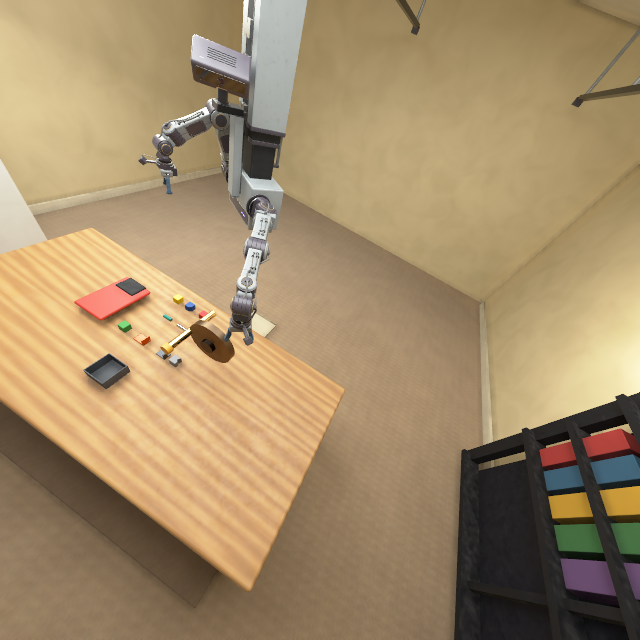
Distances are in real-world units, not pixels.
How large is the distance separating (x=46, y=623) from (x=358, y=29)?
18.220ft

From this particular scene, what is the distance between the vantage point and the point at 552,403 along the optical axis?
80.11 inches

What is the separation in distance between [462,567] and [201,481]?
1910mm

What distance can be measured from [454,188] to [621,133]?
61.60 inches

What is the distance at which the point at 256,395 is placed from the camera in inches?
49.38

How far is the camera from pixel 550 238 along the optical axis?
3.343 m

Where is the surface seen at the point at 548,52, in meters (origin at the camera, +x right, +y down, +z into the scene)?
(2.340, -2.739, 2.499)

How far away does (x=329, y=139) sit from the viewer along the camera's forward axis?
381.7 centimetres

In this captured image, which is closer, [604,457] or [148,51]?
[604,457]

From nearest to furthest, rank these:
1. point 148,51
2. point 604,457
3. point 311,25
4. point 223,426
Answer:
point 223,426, point 604,457, point 148,51, point 311,25

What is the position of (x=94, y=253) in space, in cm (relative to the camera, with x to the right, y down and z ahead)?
(-139.7, -41.2, 151.3)

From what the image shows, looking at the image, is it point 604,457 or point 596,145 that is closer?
point 604,457

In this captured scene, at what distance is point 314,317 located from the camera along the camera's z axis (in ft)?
9.266

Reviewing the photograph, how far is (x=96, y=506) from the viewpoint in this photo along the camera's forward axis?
136.5 centimetres

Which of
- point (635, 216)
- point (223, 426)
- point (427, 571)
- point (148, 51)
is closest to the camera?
point (223, 426)

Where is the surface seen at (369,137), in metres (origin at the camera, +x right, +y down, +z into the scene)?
(0.725, -2.674, 3.576)

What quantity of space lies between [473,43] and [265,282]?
3.490 metres

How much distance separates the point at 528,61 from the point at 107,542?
531.5 centimetres

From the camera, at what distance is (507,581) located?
59.05 inches

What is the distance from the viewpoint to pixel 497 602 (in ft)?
4.877

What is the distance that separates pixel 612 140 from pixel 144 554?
5.374 meters

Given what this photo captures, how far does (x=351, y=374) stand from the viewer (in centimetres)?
247.3

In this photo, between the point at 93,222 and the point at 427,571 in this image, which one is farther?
the point at 93,222
